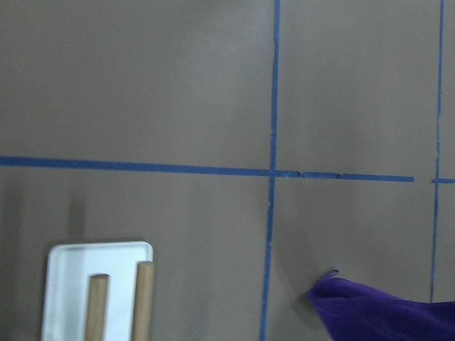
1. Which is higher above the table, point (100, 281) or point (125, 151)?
point (100, 281)
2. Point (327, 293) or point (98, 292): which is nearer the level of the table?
point (327, 293)
